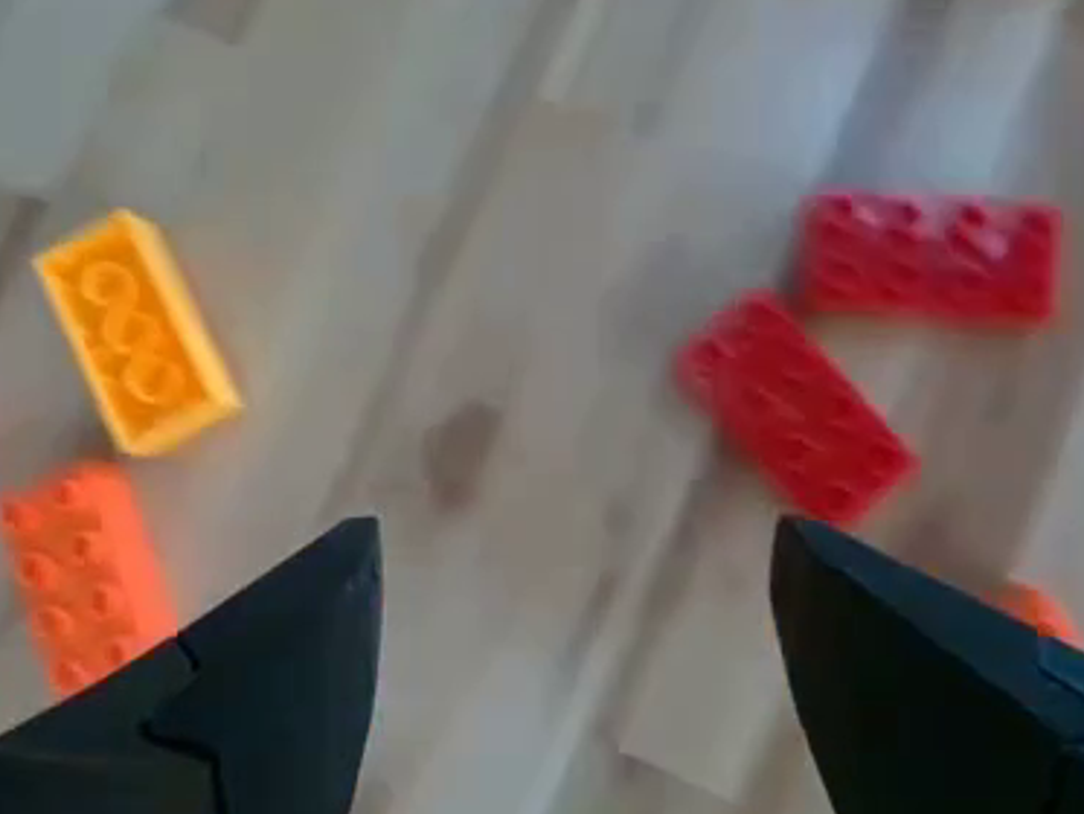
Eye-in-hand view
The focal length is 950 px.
Q1. Hauling the orange-yellow block at column 114, row 280 over to the red block at column 800, row 420, which side of the orange-yellow block at column 114, row 280 is the leading side, right or left?
A1. Right

Q2. Would the orange-yellow block at column 114, row 280 mostly fit inside a crop of the image's right half?
A2. No

Q3. Pushing the red block at column 800, row 420 leftward: does that bring it nearer the image centre?
A3. Yes

